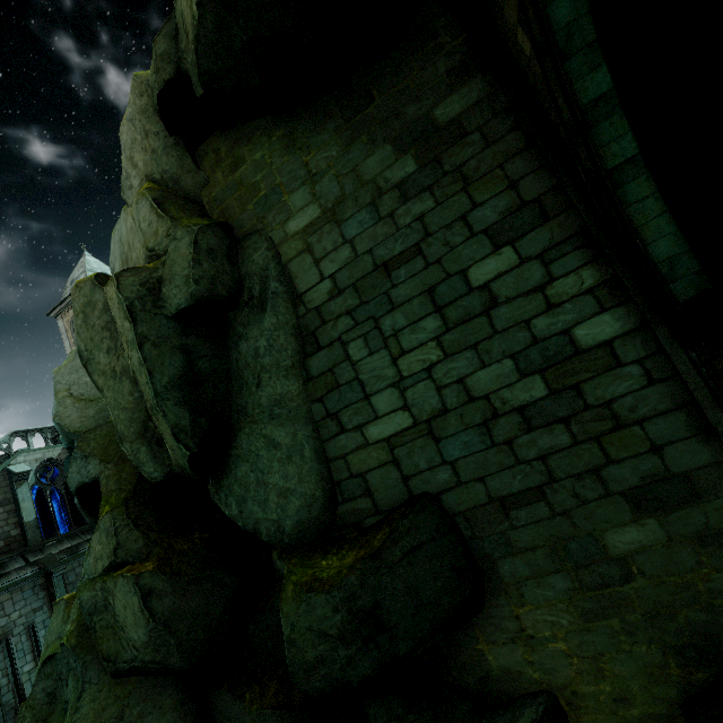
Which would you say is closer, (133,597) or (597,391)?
(597,391)

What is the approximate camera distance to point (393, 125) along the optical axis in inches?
282

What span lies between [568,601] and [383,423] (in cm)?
419

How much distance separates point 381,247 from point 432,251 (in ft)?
3.39

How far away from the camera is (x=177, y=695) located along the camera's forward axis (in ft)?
25.9

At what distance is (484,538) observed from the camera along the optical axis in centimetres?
642

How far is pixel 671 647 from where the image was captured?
5398 mm

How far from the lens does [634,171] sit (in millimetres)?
5062

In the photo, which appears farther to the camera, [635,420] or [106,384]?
[106,384]

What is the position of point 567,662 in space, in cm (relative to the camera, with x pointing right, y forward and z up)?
(337, 590, -492)

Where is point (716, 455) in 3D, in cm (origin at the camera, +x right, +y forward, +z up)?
(514, 523, -137)

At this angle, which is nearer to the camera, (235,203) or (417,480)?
(417,480)

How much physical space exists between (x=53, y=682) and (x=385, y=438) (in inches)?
401

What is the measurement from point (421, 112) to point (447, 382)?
17.1 ft

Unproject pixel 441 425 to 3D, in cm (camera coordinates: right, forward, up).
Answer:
(148, 673, -119)

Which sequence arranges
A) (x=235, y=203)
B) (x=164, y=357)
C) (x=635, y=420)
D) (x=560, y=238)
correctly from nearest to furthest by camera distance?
1. (x=635, y=420)
2. (x=560, y=238)
3. (x=164, y=357)
4. (x=235, y=203)

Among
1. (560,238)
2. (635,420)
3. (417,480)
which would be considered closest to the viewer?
(635,420)

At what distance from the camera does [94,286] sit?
8773 millimetres

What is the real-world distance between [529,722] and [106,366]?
35.5 ft

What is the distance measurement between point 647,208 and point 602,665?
276 inches

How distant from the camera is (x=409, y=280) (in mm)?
7000

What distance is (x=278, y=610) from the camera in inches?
296

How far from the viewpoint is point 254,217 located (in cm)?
842
